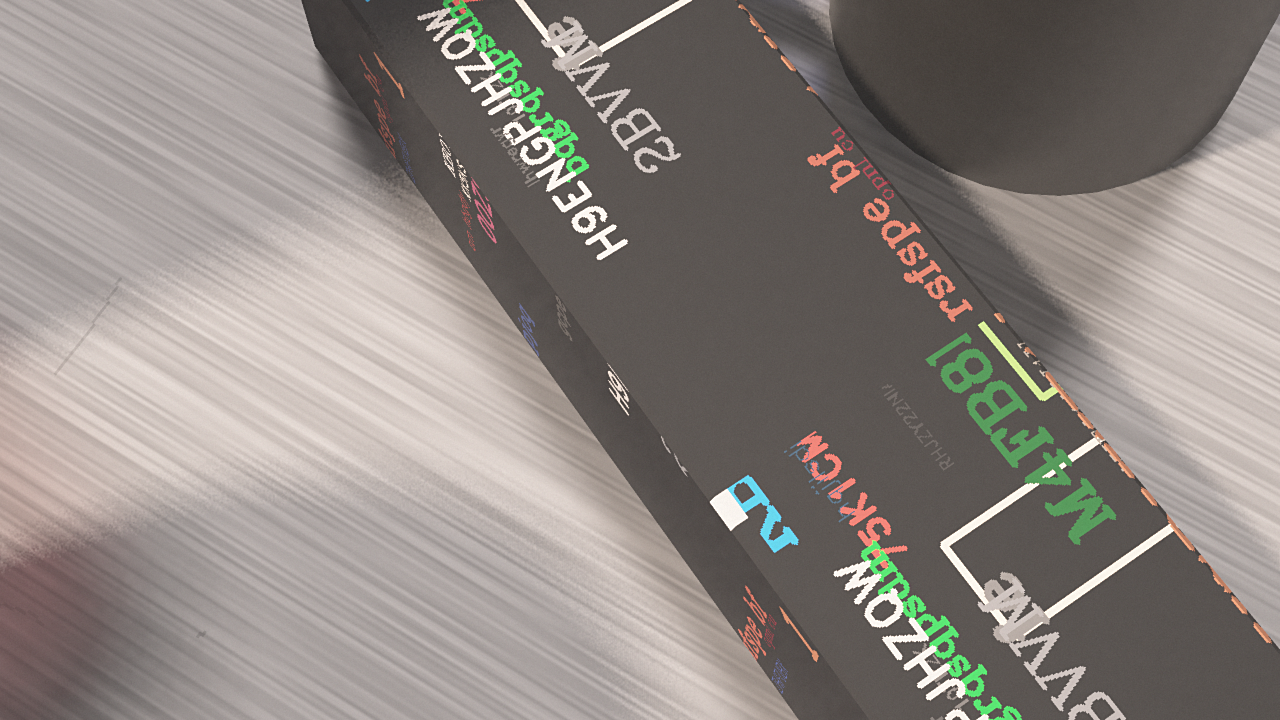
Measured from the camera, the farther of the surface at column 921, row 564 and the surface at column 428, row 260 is the surface at column 428, row 260.
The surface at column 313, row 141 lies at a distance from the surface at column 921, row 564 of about 12.1 centimetres.
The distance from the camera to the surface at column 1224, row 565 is 26.1 centimetres.
